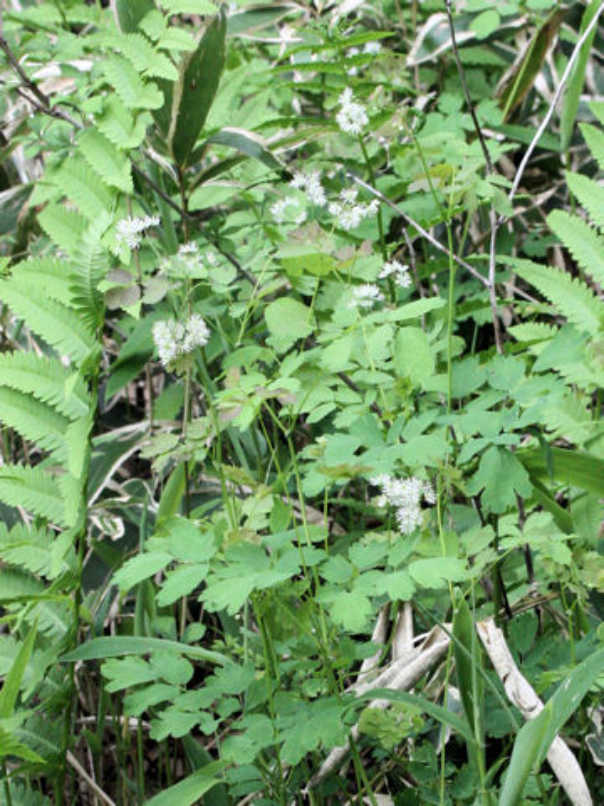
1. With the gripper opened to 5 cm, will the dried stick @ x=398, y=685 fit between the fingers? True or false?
True.
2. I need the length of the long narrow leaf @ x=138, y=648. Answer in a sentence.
It comes to about 15 cm.
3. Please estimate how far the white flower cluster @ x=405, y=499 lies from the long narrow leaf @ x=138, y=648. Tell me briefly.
About 29 cm.
